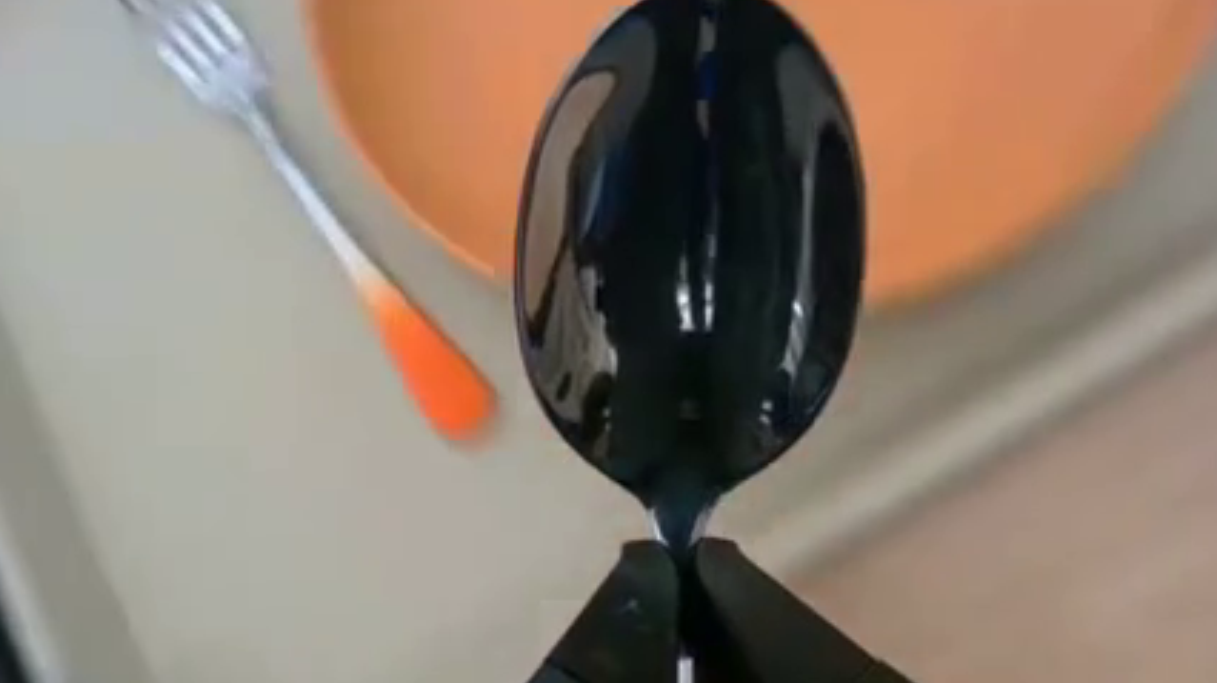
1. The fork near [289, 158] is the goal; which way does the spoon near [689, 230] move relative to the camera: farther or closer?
farther
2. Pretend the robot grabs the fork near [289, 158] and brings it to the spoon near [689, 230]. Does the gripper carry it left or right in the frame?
right
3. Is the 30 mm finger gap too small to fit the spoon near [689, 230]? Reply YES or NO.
YES
